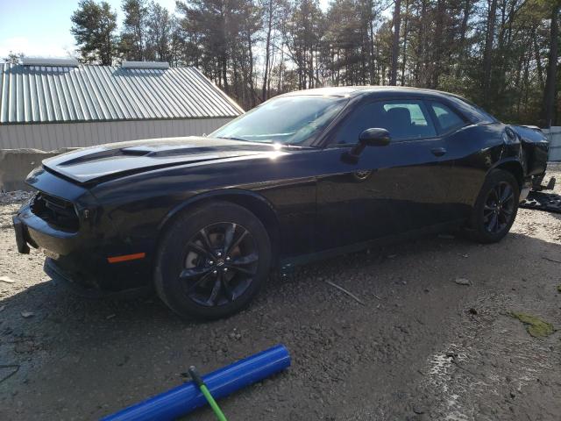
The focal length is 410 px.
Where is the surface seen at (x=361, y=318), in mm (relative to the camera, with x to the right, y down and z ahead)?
(556, 742, 2787)

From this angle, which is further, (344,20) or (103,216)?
(344,20)

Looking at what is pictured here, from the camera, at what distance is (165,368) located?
2.25 metres

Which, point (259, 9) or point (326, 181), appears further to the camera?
point (259, 9)

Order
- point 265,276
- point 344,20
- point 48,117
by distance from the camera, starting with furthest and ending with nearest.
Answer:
point 344,20 → point 48,117 → point 265,276

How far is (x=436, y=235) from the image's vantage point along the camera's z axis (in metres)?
4.59

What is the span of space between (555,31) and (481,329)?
1151 inches

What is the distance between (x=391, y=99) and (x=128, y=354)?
2798 millimetres

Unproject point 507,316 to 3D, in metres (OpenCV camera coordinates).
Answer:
(1.59, 0.74, 2.85)

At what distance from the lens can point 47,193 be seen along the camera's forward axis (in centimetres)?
245

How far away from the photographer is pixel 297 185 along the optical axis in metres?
2.81

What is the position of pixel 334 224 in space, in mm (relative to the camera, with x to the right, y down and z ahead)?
(403, 108, 3037)

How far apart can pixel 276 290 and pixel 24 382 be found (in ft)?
5.61

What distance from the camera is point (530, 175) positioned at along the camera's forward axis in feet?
15.3

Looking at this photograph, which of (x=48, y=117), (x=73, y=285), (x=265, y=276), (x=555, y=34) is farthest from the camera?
(x=555, y=34)

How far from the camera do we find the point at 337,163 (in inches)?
117

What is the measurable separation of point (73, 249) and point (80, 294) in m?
0.28

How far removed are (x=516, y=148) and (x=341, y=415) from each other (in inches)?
142

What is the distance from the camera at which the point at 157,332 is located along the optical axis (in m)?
2.58

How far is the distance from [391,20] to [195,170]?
31915 mm

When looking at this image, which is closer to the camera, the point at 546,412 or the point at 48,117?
the point at 546,412

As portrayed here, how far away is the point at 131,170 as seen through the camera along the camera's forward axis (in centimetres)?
238

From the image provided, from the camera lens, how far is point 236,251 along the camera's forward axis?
2.70m
